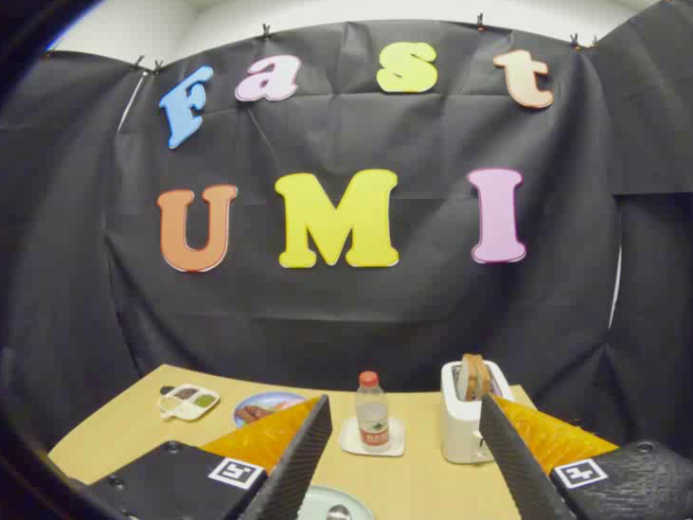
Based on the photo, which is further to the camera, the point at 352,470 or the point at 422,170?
the point at 422,170

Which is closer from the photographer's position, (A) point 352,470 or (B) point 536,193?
(A) point 352,470

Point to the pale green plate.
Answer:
[355, 504]

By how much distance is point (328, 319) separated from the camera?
878 millimetres

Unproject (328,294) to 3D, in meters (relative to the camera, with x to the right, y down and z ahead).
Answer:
(-0.055, 0.111, 0.875)

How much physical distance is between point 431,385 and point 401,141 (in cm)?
84.7

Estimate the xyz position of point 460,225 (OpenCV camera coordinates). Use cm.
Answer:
(31.1, -11.0, 79.5)

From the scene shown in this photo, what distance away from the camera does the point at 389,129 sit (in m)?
0.811

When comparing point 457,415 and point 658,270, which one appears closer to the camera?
point 457,415

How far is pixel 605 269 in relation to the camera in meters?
0.674

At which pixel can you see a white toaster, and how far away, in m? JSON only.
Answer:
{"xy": [467, 413], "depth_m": 0.400}

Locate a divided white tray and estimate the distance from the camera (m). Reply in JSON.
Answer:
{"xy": [188, 402], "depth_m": 0.655}

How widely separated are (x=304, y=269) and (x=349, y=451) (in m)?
0.568

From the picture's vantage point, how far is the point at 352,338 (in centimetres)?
86.9

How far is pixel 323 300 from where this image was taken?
0.878 meters

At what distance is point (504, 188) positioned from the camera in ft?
2.487

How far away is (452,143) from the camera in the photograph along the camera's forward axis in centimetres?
78.3

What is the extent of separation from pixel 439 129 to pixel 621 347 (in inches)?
38.25

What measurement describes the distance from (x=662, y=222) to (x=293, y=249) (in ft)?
3.507

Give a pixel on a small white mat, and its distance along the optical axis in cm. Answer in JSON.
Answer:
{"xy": [349, 439], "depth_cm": 54.7}

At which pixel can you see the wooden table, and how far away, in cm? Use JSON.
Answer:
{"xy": [412, 487], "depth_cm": 38.2}

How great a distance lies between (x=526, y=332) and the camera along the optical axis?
0.772 meters
